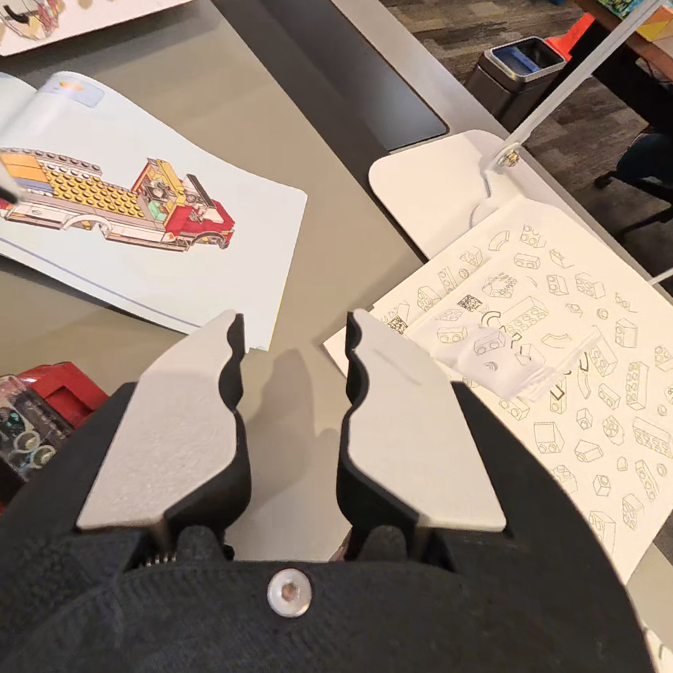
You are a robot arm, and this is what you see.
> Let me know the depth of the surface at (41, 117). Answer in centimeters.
18.1cm
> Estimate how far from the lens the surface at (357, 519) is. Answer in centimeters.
7.5cm
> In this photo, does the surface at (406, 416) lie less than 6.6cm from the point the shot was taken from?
No
